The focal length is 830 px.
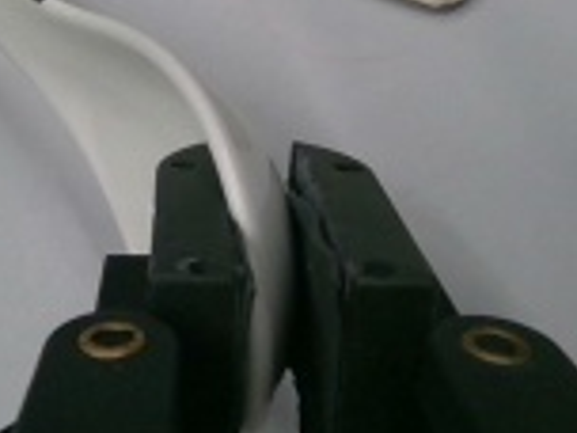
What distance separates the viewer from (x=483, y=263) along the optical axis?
0.132 metres

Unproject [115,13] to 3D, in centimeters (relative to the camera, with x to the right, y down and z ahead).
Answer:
(-3.3, -3.9, 15.2)

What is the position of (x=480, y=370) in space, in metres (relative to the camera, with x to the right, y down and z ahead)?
(0.015, 0.012, 0.070)

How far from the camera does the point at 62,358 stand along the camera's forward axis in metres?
0.066

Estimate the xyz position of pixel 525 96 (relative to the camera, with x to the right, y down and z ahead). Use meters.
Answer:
(0.038, -0.020, 0.141)

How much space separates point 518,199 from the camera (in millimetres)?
135

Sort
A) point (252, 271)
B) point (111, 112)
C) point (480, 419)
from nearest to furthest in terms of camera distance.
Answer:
point (480, 419) < point (252, 271) < point (111, 112)

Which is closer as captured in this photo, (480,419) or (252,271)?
(480,419)

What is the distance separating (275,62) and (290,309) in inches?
2.63

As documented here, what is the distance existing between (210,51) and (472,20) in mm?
46

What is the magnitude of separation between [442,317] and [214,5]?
0.092 meters

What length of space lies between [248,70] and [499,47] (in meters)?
0.043

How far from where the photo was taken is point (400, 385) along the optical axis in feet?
0.251

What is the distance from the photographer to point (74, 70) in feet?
0.439

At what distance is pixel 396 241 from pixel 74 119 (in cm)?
7.6

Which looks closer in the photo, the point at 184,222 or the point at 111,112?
the point at 184,222

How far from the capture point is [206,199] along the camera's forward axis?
0.293ft

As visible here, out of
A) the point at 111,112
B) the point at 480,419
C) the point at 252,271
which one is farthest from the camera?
the point at 111,112

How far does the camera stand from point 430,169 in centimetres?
13.8

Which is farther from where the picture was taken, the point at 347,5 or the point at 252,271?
the point at 347,5

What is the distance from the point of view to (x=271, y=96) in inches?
5.66

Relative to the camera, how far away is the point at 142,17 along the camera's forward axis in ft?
0.496

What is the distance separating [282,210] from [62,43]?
5.9cm
